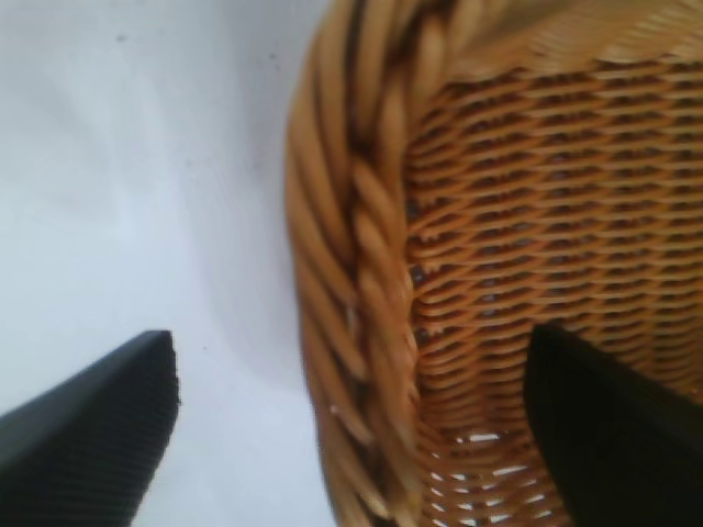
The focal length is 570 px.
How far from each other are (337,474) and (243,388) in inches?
3.70

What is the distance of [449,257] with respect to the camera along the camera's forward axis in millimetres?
180

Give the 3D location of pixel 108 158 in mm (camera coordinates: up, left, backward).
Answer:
(24, 68, -155)

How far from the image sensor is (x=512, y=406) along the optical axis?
20.3 cm

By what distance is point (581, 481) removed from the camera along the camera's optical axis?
101 millimetres

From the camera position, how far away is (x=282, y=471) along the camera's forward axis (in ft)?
0.661

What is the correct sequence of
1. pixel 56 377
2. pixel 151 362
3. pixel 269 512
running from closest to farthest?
pixel 151 362
pixel 56 377
pixel 269 512

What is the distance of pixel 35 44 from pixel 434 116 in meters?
0.106

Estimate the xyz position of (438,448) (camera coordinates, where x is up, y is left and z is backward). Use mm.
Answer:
(-70, -28, -200)

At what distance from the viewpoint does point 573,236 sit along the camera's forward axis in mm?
185

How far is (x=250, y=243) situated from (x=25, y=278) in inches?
2.46

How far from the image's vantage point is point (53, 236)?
0.158 m

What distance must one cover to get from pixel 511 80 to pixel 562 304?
0.077 m

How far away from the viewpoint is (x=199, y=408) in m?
0.186

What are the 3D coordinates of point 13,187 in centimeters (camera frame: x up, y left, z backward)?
(1.6, 9.1, -15.2)

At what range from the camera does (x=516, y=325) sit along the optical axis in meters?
0.192

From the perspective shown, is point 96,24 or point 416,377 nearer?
point 96,24

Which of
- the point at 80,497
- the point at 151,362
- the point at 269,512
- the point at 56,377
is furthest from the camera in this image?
the point at 269,512

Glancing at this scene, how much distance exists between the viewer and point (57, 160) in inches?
5.98

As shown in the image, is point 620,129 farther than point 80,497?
Yes

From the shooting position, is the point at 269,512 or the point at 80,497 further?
the point at 269,512

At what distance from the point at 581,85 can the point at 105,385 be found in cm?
15.1

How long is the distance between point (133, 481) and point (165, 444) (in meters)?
0.015
